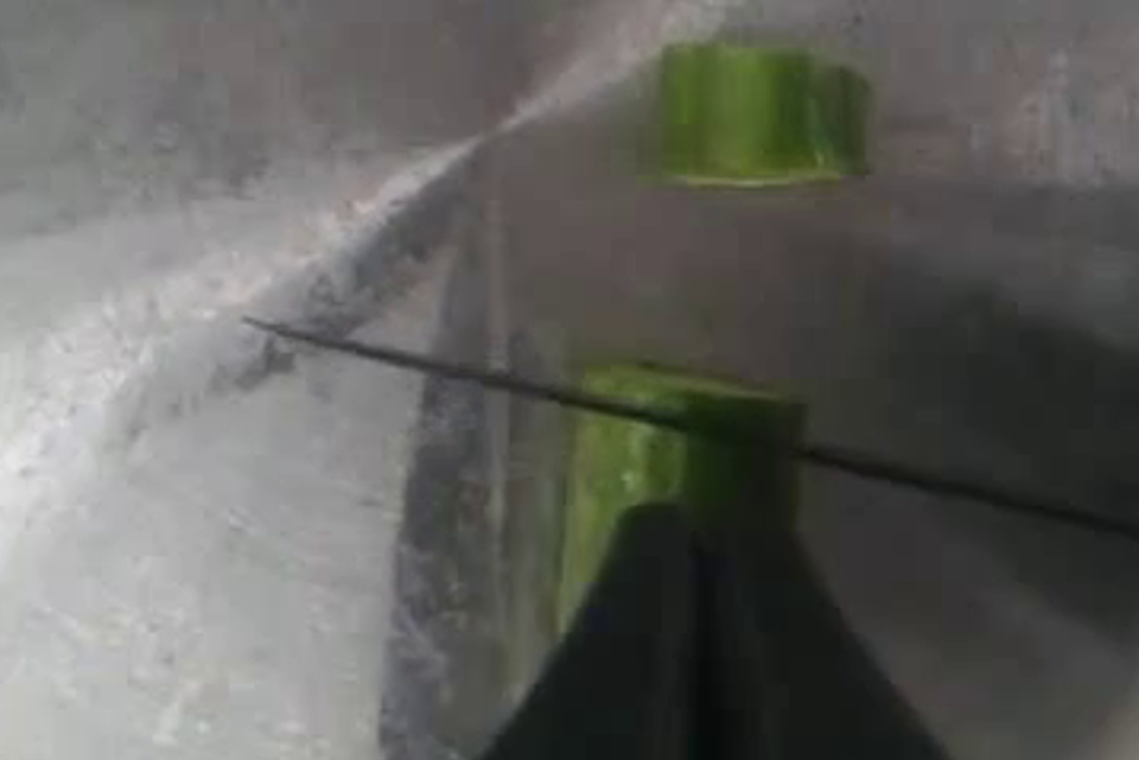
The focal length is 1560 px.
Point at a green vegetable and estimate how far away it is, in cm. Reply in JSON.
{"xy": [755, 116], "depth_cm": 18.3}
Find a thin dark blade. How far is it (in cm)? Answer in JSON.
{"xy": [838, 459], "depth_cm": 19.6}
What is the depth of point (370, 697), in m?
0.184
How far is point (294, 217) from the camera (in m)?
0.186
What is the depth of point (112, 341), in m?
0.181
